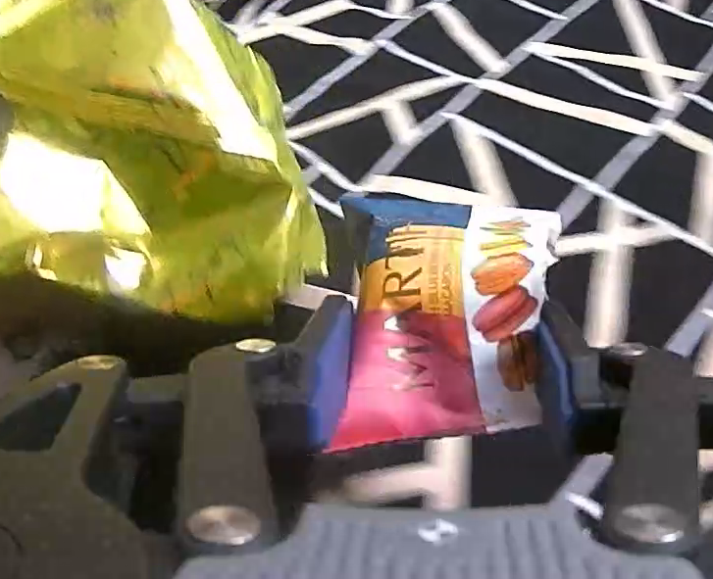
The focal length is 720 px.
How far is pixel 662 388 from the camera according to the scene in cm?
8.4

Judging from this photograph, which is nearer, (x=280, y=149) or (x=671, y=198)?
(x=280, y=149)

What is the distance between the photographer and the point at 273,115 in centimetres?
26.6

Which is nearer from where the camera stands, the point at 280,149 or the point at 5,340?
the point at 280,149

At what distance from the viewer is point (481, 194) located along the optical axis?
1.037 feet

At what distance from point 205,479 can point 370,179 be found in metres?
0.27

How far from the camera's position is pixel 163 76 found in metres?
0.23

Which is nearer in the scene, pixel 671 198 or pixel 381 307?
pixel 381 307

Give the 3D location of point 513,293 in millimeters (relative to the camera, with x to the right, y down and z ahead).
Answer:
(30, 1, 137)

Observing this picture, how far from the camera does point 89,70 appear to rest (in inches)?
8.88

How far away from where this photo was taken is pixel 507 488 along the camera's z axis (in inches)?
9.48

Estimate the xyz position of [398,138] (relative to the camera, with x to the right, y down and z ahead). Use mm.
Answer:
(20, -72, 344)

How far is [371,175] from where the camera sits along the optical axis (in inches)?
13.14

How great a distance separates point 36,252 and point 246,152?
0.08 m

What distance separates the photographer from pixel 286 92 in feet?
1.24

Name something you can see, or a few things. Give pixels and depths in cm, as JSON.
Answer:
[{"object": "snack pack", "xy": [449, 319], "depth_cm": 14.0}, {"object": "bed", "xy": [645, 65], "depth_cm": 34.6}]

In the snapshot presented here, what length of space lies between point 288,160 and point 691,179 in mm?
177

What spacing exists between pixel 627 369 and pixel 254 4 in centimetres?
39.5
